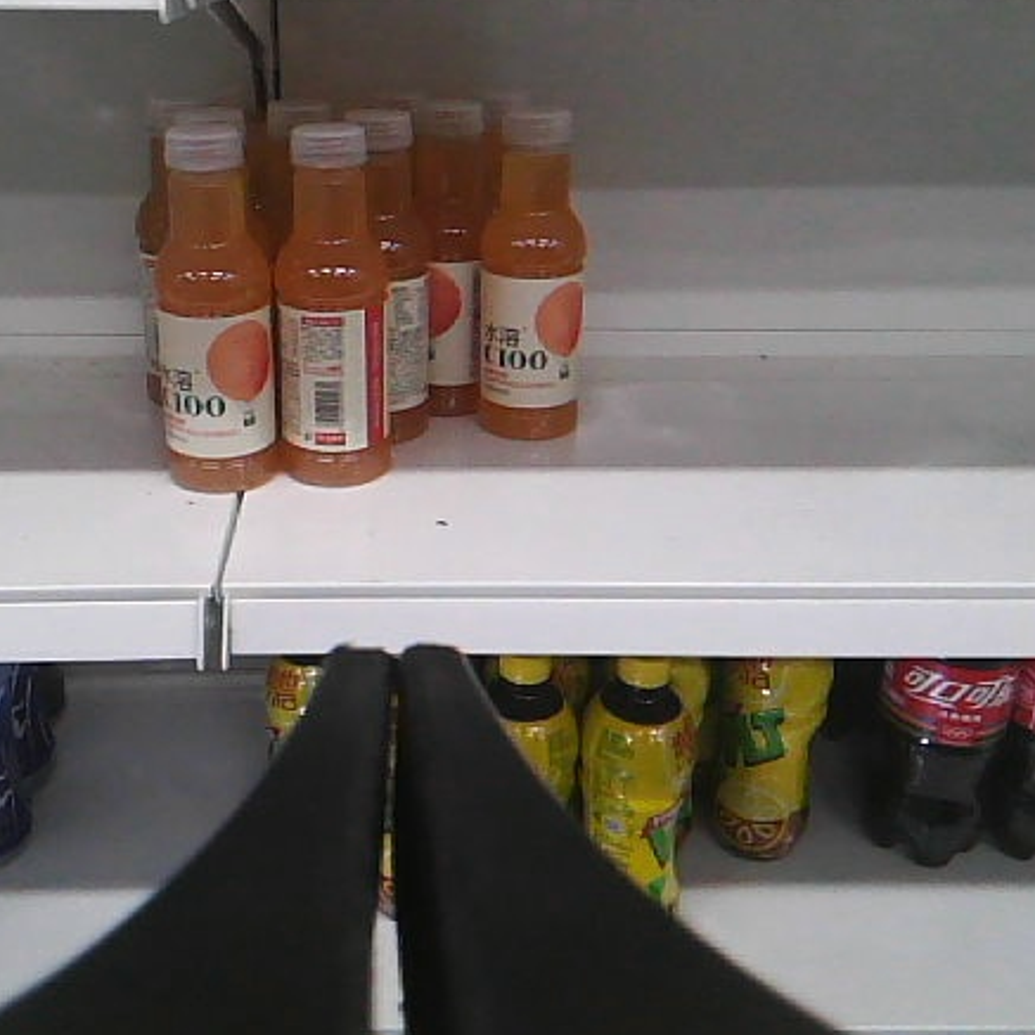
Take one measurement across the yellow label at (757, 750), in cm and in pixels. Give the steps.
Real size ≈ 5.6 cm
Edge pixels: (724, 744), (807, 761)
Size in the image = √((807 - 724)² + (761 - 744)²) = 85 px
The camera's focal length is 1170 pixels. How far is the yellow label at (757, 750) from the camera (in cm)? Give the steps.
Distance from the camera = focal length × real size / size in the image = 1170 × 5.6 / 85 = 77.1 cm
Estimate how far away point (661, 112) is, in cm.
81.4
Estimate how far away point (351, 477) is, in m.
0.666
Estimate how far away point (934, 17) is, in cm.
78.9
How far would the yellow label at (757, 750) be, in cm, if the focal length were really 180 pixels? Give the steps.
Distance from the camera = focal length × real size / size in the image = 180 × 5.6 / 85 = 11.9 cm
